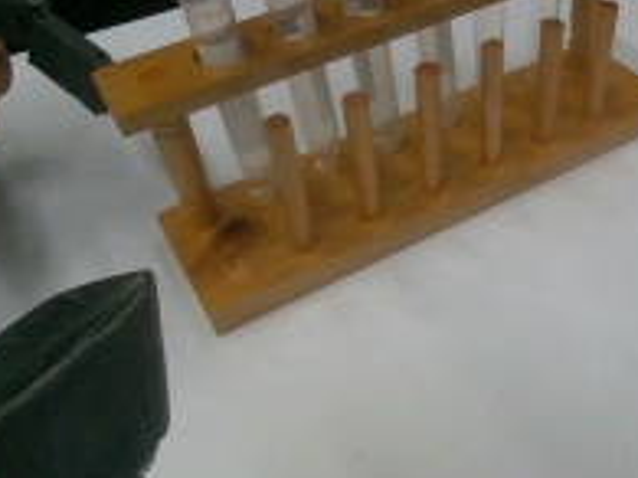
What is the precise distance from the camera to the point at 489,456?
225mm

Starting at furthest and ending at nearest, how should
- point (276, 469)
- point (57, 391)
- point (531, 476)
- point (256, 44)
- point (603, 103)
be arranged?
point (603, 103) → point (256, 44) → point (276, 469) → point (531, 476) → point (57, 391)

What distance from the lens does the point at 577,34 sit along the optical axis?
13.25 inches

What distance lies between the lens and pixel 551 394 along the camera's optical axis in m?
0.24

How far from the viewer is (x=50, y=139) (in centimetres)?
40.4

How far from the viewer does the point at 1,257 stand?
1.116 feet

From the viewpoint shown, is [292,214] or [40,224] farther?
[40,224]

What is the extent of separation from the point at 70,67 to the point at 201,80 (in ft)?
0.27

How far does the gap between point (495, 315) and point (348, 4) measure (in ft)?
0.43

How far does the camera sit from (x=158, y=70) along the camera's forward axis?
0.868 feet

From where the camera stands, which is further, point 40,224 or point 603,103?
point 40,224

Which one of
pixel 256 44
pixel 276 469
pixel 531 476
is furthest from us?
pixel 256 44

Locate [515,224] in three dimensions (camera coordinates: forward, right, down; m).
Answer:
(0.301, 0.086, -0.006)

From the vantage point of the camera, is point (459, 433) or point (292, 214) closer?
point (459, 433)

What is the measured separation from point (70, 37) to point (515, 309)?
207 millimetres

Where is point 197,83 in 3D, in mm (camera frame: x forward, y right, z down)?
(254, -40, -53)

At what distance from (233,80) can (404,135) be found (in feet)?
0.33

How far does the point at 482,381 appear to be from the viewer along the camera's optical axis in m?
0.25

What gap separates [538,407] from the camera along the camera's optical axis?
234 millimetres

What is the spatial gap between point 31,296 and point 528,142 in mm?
224

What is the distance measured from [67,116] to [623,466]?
0.34m

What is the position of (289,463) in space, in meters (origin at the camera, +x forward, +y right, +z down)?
(0.238, -0.009, 0.074)

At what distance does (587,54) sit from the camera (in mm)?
305
